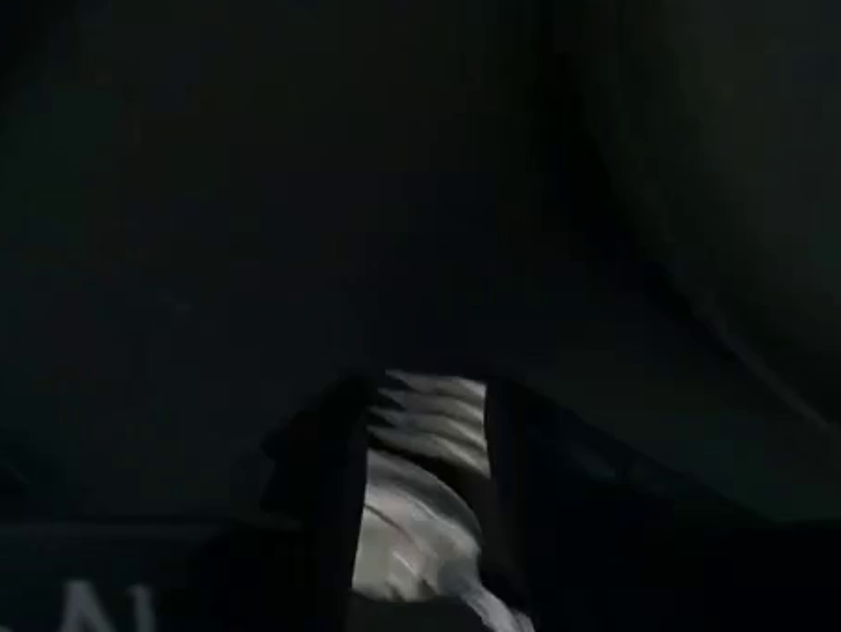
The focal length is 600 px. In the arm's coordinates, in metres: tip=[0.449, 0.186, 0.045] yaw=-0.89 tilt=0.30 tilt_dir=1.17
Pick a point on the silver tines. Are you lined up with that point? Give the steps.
Silver tines: at (430, 410)
Going straight down, the gripper lands at: (447, 365)
Offset right in the picture ~ -0.004 m
Offset up in the picture ~ -0.011 m
Picture right, in the arm's axes = (cos(yaw), sin(yaw)) = (cos(-0.89), sin(-0.89)) = (0.629, -0.777)
Picture up, in the arm's axes = (-sin(yaw), cos(yaw)) = (0.777, 0.629)
Move = offset right * picture right + offset up * picture up = -0.004 * (0.629, -0.777) + (-0.011) * (0.777, 0.629) = (-0.011, -0.004) m
New position = tip + move = (0.449, 0.186) + (-0.011, -0.004) = (0.438, 0.182) m
Length of the move = sqrt((-0.011)**2 + (-0.004)**2) = 0.012 m
Lined up (within 0.02 m)? 0.012 < 0.02, so yes
